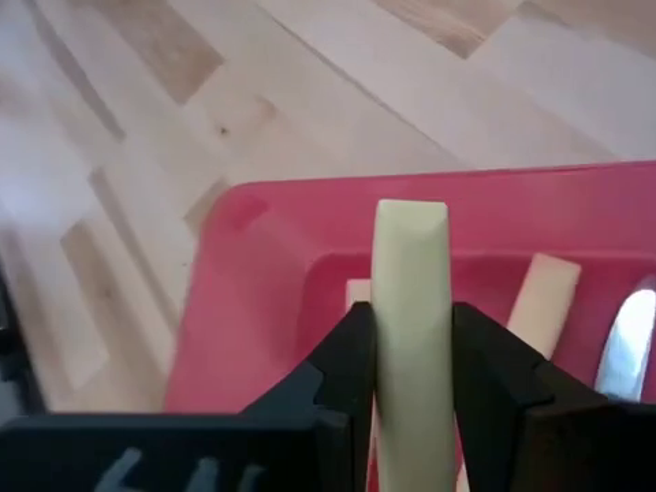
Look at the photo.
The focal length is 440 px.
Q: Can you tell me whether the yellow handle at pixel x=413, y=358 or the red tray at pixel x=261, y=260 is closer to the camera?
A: the yellow handle
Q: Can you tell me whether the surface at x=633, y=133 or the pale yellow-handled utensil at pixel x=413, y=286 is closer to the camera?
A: the pale yellow-handled utensil at pixel x=413, y=286
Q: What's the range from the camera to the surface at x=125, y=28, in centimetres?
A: 38.5 centimetres
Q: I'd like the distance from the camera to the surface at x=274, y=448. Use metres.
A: 0.035 metres
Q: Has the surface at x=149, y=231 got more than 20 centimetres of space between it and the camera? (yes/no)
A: yes
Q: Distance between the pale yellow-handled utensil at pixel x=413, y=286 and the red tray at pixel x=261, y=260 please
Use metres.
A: 0.113 metres
